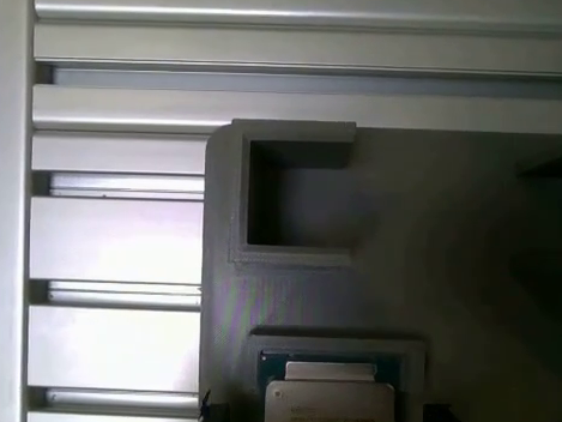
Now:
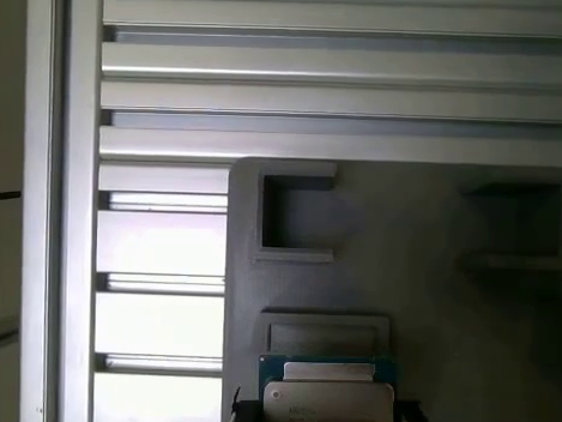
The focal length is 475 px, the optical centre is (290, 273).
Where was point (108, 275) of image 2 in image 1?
[47, 282]
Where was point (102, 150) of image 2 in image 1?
[36, 117]
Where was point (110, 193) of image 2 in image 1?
[50, 175]
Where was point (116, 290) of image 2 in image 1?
[58, 303]
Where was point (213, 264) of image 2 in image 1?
[186, 269]
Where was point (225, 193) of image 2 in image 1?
[202, 174]
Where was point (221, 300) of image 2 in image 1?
[196, 316]
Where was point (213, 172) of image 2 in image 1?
[186, 145]
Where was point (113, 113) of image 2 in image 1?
[54, 69]
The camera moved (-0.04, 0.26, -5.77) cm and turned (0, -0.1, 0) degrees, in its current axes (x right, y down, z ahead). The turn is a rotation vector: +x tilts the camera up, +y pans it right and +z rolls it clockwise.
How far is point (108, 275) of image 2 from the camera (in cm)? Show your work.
Same point in image 1: (47, 282)
Lens distortion: small
Corrected for the turn = (47, 282) rotated by (0, 0.1, 0) degrees = (48, 282)
Shift in x = 48 - 108 = -60 px
Pixels from centre = 48 - 290 = -242 px
Depth = (focal length · move right - pixels from centre · move ahead) / shift = (475 · (-0.04) - (-242) · (-5.77)) / (-60) = (-19 - 1396.34) / (-60) = -1415.34 / (-60) = 23.6 cm
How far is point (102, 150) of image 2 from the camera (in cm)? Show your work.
Same point in image 1: (36, 117)
Lens distortion: small
Corrected for the turn = (36, 117) rotated by (0, 0.1, 0) degrees = (37, 117)
Shift in x = 37 - 102 = -65 px
Pixels from centre = 37 - 290 = -253 px
Depth = (focal length · move right - pixels from centre · move ahead) / shift = (475 · (-0.04) - (-253) · (-5.77)) / (-65) = (-19 - 1459.81) / (-65) = -1478.81 / (-65) = 22.8 cm
